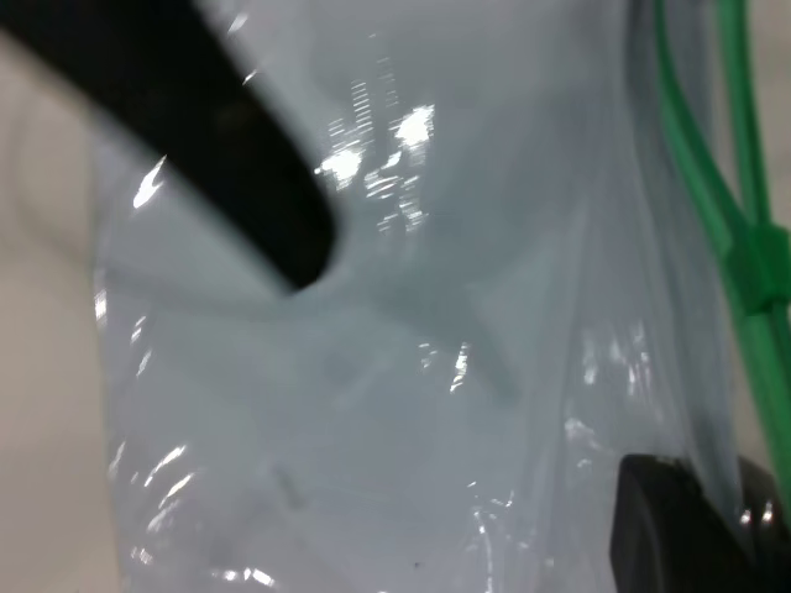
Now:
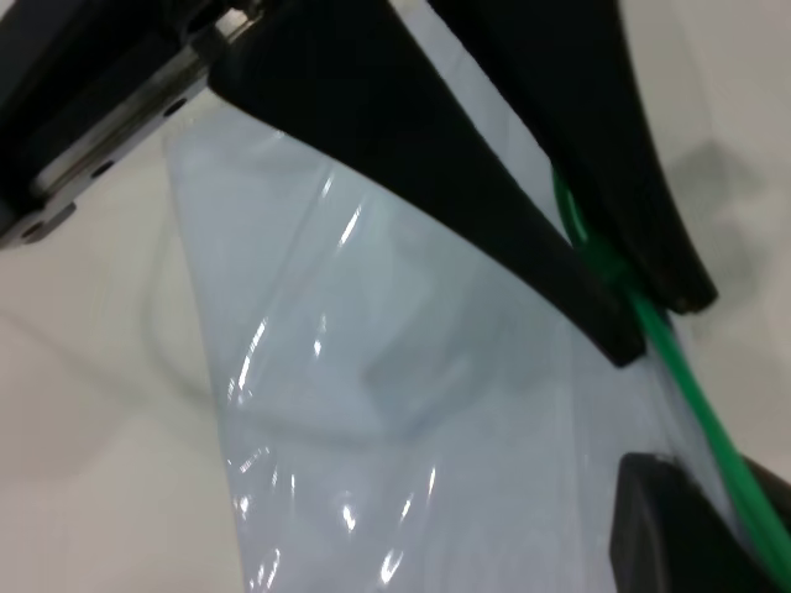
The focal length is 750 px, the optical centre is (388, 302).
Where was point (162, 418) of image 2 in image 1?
[64, 274]
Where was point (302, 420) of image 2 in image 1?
[227, 277]
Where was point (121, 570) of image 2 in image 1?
[18, 443]
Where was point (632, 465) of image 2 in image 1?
on the gripper
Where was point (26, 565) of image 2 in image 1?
out of view
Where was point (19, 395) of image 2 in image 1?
out of view
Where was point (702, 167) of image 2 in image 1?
out of view
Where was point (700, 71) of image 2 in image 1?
out of view
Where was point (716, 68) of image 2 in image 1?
out of view
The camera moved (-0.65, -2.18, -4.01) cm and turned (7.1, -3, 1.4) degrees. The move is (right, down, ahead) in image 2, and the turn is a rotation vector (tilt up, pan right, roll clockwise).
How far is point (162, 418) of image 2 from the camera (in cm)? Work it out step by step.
Match in image 1: (64, 274)
Lens distortion: small
With the camera's turn undone = (64, 274) rotated by (-7.1, 3, -1.4) degrees = (109, 374)
Shift in x = 109 - 162 = -53 px
Pixels from centre = 109 - 388 = -279 px
Depth = (focal length · move right - pixels from centre · move ahead) / shift = (750 · (-0.65) - (-279) · (-4.01)) / (-53) = (-487.5 - 1118.79) / (-53) = -1606.29 / (-53) = 30.3 cm
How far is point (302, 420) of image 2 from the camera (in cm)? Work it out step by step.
Match in image 1: (227, 277)
Lens distortion: small
With the camera's turn undone = (227, 277) rotated by (-7.1, 3, -1.4) degrees = (268, 373)
Shift in y = 373 - 420 = -47 px
Pixels from centre = 373 - 302 = 71 px
Depth = (focal length · move down - pixels from centre · move ahead) / shift = (750 · (-2.18) - 71 · (-4.01)) / (-47) = (-1635 - (-284.71)) / (-47) = -1350.29 / (-47) = 28.7 cm
